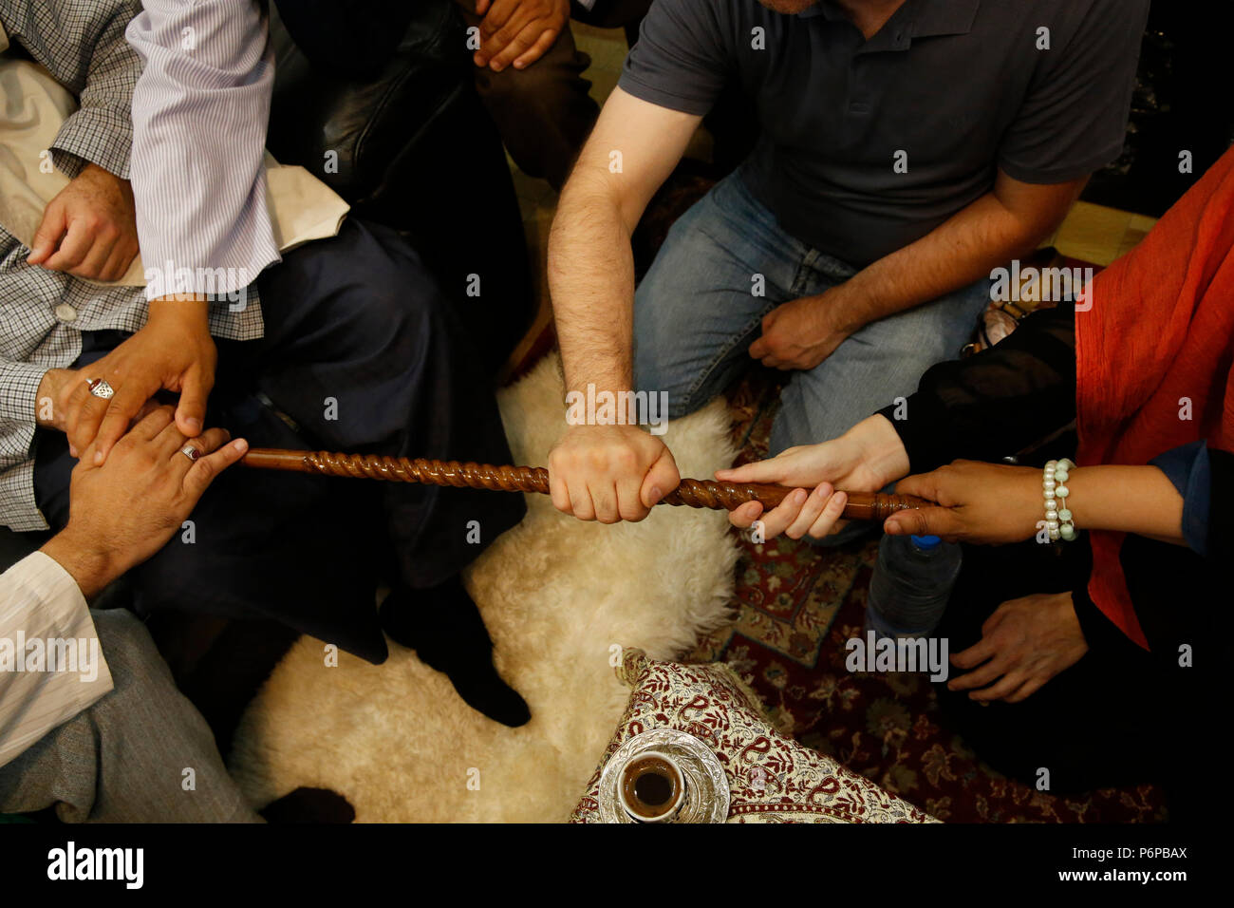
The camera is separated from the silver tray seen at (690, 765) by 1.0 metres.
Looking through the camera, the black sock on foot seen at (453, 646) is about 1.4 metres away.
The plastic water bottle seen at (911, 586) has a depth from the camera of 1.3 metres.
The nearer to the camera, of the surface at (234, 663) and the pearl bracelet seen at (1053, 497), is the pearl bracelet seen at (1053, 497).
